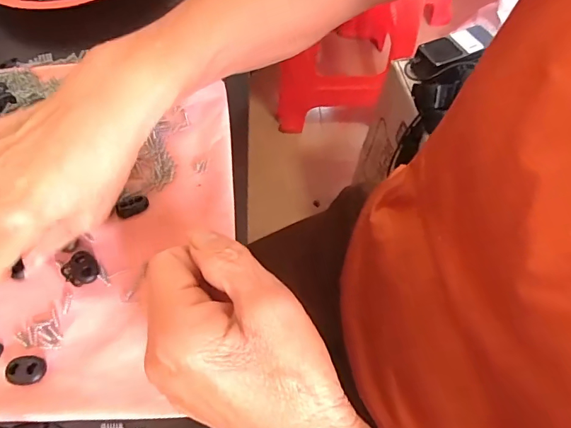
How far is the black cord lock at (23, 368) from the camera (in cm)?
23.0
